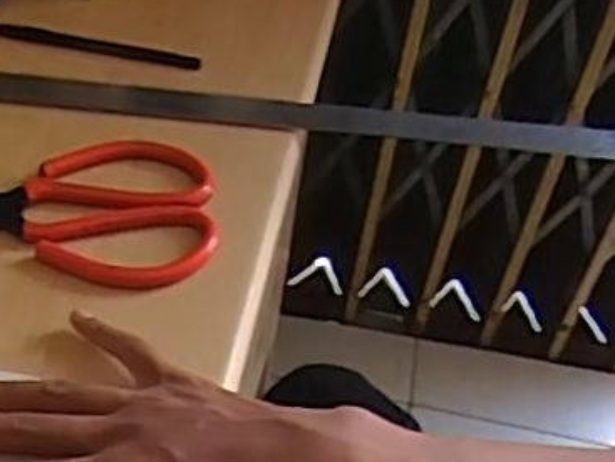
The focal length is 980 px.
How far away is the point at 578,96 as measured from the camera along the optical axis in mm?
1210

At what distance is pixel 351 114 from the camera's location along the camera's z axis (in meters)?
0.635

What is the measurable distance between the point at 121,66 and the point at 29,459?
31.1 centimetres

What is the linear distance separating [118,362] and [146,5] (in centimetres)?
32.7

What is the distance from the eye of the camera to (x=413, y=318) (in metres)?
1.506

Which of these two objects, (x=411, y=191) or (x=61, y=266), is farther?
(x=411, y=191)

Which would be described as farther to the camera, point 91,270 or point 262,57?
point 262,57

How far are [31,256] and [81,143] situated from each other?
9.6cm

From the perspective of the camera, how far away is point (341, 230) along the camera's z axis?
4.996 ft

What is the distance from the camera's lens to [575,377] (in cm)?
149.2

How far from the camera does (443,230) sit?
1425mm

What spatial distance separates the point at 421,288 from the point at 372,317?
8.8 cm

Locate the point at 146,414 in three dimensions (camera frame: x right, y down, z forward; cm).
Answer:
(-7.0, 8.0, 41.9)

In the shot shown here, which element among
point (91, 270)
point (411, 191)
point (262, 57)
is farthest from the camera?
point (411, 191)

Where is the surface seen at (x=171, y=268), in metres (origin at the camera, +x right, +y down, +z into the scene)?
(-0.072, 0.020, 0.511)

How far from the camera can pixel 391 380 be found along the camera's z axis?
143.9 cm

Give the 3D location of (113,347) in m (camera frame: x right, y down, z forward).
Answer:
(-0.093, 0.056, 0.461)

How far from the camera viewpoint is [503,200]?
138.7cm

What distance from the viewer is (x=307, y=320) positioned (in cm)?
147.6

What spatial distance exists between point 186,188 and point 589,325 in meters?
1.106

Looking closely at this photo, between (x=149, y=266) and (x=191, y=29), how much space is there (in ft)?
0.856

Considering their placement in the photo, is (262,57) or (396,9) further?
(396,9)

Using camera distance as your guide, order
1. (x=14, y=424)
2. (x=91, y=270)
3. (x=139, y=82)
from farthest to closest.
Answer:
(x=139, y=82) > (x=91, y=270) > (x=14, y=424)
